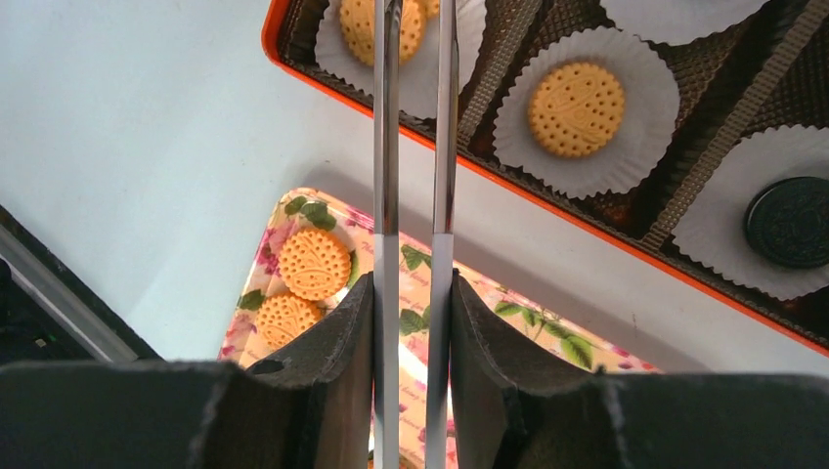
**Question:** Sweeping a vertical line from the image's left edge toward its right, would it reach the dark cookie @ 787,212 before the golden cookie @ 577,103?
**Answer:** No

**Question:** If x increases rightward in the image, is the image x of the dark cookie @ 787,212 minus the image x of the golden cookie @ 577,103 negative or positive?
**Answer:** Positive

